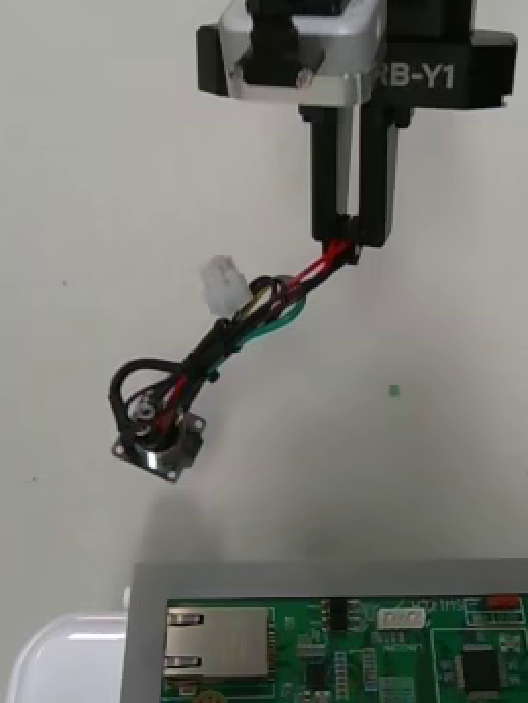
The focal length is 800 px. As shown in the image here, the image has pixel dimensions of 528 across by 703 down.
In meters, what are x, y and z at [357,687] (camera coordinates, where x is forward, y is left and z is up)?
(0.205, -0.024, -0.086)

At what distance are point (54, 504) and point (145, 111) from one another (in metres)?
0.281

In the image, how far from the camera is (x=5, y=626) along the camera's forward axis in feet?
1.226

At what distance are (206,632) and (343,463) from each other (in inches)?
8.78

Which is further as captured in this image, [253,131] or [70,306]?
[253,131]

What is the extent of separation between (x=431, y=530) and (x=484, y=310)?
143 millimetres

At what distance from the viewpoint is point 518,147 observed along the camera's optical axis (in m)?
0.541

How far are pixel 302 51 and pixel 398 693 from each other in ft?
0.562

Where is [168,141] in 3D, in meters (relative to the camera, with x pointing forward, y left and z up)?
(0.534, 0.063, 0.140)

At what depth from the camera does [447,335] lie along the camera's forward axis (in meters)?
0.463

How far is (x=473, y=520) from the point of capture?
40.1 cm

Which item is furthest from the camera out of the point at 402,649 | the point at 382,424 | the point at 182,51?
the point at 182,51

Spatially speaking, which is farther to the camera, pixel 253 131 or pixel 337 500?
pixel 253 131

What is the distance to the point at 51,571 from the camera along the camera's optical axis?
38.7cm

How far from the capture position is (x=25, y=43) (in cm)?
58.8

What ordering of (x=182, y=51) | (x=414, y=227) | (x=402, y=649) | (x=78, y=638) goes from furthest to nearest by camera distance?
(x=182, y=51)
(x=414, y=227)
(x=78, y=638)
(x=402, y=649)

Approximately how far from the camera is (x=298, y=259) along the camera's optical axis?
0.482 metres

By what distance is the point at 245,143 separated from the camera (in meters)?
0.533

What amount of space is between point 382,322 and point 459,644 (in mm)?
276

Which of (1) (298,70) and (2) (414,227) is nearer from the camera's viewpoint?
(1) (298,70)

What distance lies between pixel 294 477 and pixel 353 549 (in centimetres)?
4.8

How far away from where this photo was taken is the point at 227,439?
0.430 meters

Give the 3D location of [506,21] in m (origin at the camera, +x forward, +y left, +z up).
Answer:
(0.617, -0.195, 0.266)
